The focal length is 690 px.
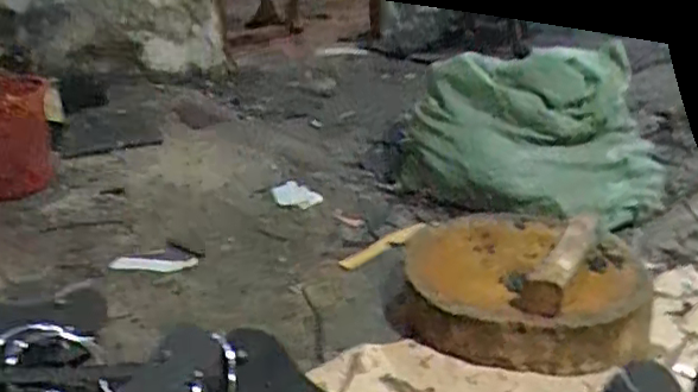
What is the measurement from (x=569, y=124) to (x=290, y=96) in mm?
1207

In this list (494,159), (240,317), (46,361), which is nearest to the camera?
(46,361)

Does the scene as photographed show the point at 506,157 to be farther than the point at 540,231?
Yes

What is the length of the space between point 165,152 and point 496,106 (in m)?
0.817

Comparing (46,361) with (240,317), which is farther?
(240,317)

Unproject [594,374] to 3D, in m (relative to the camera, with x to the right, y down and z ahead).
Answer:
(0.328, 0.239, 0.923)

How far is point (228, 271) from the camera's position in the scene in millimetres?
1233

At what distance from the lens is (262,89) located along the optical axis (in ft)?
8.219

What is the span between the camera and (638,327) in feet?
3.078

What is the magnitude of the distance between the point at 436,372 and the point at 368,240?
46.1 cm

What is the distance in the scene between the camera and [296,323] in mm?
1131

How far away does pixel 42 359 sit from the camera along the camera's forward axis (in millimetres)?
953

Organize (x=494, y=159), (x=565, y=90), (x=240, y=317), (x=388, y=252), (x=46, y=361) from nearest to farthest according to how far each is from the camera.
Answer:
(x=46, y=361) < (x=240, y=317) < (x=388, y=252) < (x=565, y=90) < (x=494, y=159)

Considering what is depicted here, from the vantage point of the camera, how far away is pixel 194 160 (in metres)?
1.905

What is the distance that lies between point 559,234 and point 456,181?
1.493ft

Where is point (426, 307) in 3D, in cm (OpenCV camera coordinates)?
(11.5, 16.4, 101.9)

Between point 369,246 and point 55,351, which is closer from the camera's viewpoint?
point 55,351

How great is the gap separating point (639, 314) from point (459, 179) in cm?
67.9

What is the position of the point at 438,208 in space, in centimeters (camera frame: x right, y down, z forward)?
(20.4, 2.8, 157.2)

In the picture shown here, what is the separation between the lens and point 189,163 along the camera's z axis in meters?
1.878

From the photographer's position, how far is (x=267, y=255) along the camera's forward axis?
123.9cm

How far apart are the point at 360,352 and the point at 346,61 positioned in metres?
1.973

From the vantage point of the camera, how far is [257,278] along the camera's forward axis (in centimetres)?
121.8
